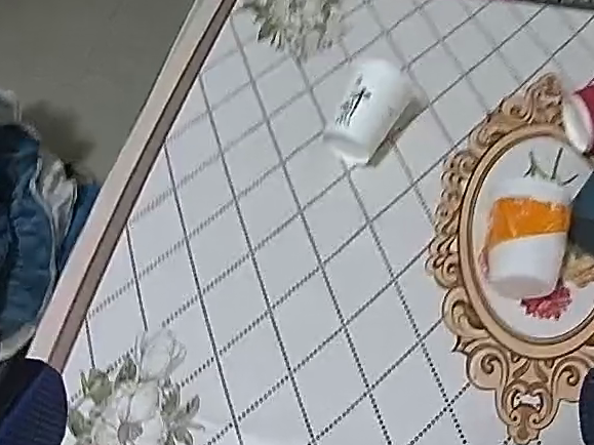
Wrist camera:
Which way should the orange-and-white cup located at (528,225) slide to reach the farther side edge of the photo, right or left? left
Measuring sideways from the orange-and-white cup, which edge of the frame, right or left, could a ruler reach in the shortest distance? right
